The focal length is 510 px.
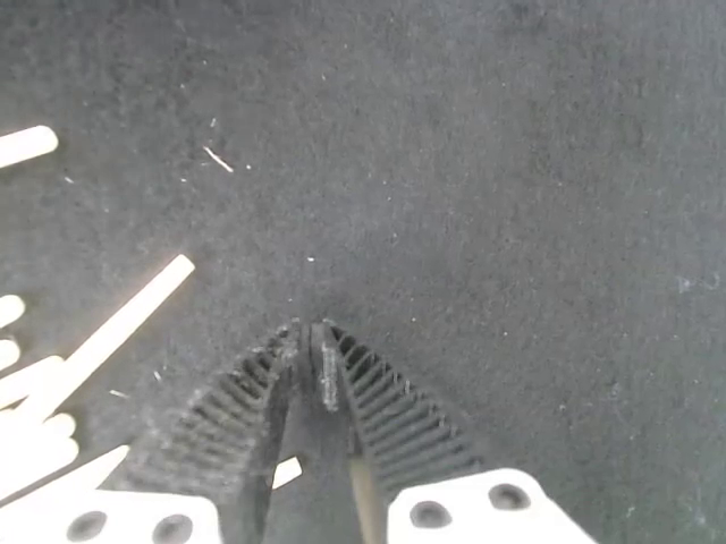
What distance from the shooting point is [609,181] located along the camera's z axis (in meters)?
0.146

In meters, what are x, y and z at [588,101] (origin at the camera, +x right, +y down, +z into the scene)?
(0.064, -0.045, 0.143)

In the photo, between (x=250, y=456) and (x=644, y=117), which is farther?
(x=644, y=117)

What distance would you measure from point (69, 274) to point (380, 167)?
0.079 metres

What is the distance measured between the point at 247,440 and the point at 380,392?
2.8 cm

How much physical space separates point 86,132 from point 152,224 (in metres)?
0.025

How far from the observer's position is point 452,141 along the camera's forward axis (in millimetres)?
136

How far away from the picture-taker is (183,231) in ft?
0.408

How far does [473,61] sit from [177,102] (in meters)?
0.076

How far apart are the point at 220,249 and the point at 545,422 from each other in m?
0.102

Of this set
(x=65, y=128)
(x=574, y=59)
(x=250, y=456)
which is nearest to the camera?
(x=250, y=456)

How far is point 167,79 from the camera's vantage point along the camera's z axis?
0.122 m

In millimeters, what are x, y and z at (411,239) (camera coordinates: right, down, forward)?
(14, -7, 136)

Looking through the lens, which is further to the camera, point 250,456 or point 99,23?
point 99,23

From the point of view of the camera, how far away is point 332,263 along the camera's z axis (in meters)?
0.132

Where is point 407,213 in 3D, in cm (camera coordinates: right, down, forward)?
(1.3, -1.4, 13.5)

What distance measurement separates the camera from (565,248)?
14.4 centimetres

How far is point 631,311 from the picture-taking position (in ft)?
0.491

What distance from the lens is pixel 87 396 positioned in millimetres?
122

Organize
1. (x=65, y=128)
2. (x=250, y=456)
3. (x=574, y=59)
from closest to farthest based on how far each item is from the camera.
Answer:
(x=250, y=456)
(x=65, y=128)
(x=574, y=59)

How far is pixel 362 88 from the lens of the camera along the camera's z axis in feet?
0.429

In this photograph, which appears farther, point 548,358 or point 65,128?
point 548,358

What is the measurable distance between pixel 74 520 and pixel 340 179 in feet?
0.294
